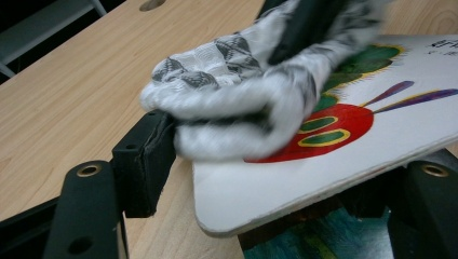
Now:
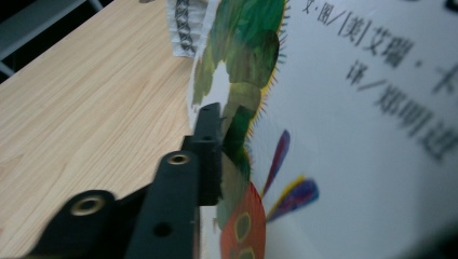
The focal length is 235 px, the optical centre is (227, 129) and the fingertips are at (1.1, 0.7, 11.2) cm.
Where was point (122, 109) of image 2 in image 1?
[113, 115]
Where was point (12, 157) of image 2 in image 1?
[0, 160]
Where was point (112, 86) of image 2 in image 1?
[106, 92]
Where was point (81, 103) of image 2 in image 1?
[74, 107]
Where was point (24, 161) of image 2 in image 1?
[11, 164]
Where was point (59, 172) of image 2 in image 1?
[46, 176]
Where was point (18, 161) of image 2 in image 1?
[6, 164]
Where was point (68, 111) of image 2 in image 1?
[61, 115]
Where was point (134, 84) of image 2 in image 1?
[127, 90]
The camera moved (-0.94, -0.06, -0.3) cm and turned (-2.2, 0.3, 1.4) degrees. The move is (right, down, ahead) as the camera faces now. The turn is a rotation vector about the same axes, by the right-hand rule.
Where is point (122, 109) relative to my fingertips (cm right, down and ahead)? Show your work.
In image 1: (113, 115)
Lens distortion: small, but the parallax is too slight for a reliable depth
Depth by eye ≈ 23.5 cm
Right of the camera = (x - centre x) · depth / focal length = (122 - 227) · 23.5 / 235 = -10.5 cm
Down from the camera = (y - centre y) · depth / focal length = (109 - 129) · 23.5 / 235 = -2.0 cm
Offset = (right, down, depth) - fingertips = (-10.5, -2.0, 23.5) - (1.1, 0.7, 11.2) = (-11.6, -2.7, 12.3) cm
Would closing now pinch that exact spot? no
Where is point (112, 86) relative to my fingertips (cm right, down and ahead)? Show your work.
In image 1: (106, 92)
Lens distortion: small
With the camera's turn undone = (106, 92) rotated by (2.2, -0.3, -1.4) degrees = (103, 86)
Disparity in x = 103 - 112 = -9 px, too small to triangulate
Depth by eye ≈ 26.2 cm
Right of the camera = (x - centre x) · depth / focal length = (112 - 227) · 26.2 / 235 = -12.8 cm
Down from the camera = (y - centre y) · depth / focal length = (86 - 129) · 26.2 / 235 = -4.8 cm
Offset = (right, down, depth) - fingertips = (-12.8, -4.8, 26.2) - (1.1, 0.7, 11.2) = (-13.9, -5.5, 15.0) cm
Would closing now pinch that exact spot? no
